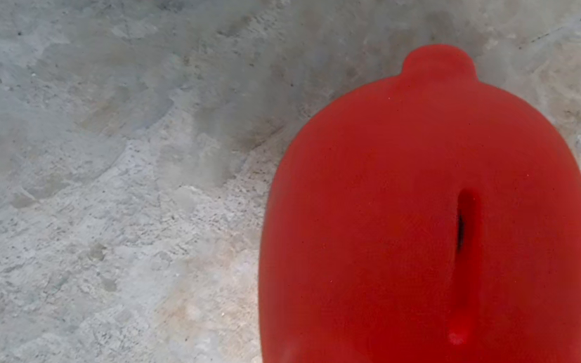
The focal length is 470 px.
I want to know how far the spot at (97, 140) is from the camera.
21.9cm
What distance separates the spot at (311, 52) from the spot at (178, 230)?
8.9cm
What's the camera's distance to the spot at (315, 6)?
20.2cm
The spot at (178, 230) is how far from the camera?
21.5cm
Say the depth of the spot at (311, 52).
20.3cm
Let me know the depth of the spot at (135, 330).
22.0cm
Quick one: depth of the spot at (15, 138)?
22.3cm
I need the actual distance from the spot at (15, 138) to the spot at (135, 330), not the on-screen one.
8.7cm
